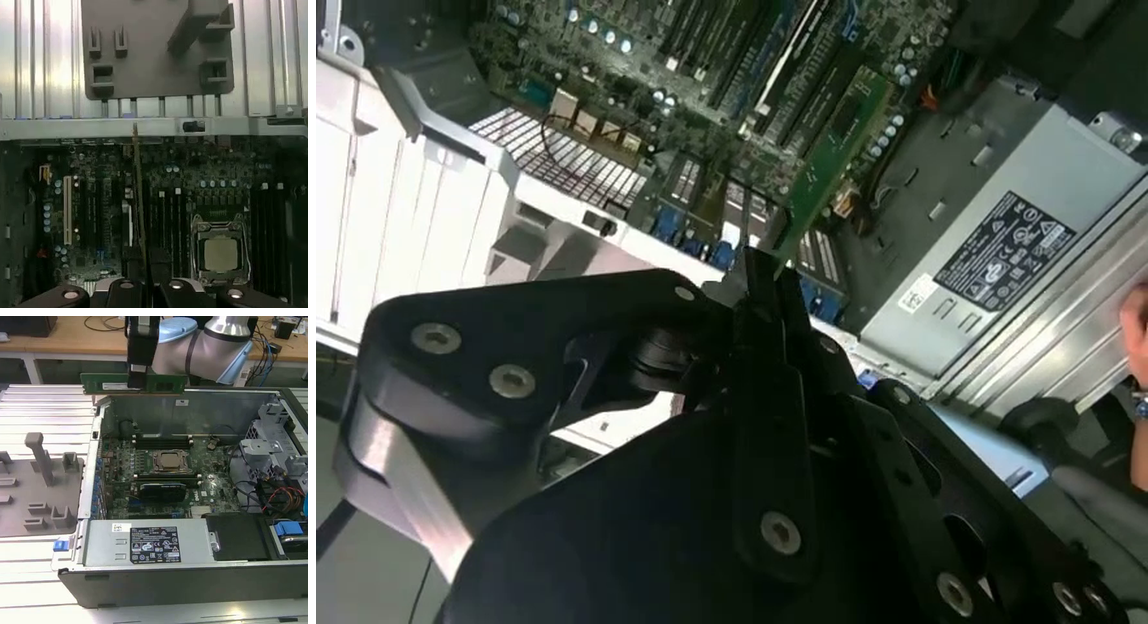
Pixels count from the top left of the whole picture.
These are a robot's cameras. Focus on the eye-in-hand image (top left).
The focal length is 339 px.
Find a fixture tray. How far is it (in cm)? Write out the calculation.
Location: (150, 19)
Opposite edges: (82, 22), (233, 14)
Apparent size = √((233 - 82)² + (22 - 14)²) = 151 px
Actual size ≈ 20.1 cm
Distance = focal length × actual size / apparent size = 339 × 20.1 / 151 = 45.1 cm
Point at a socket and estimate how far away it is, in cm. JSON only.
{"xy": [219, 251], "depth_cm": 43.6}
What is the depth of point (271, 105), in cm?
47.4
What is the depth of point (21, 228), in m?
0.372
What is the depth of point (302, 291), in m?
0.415
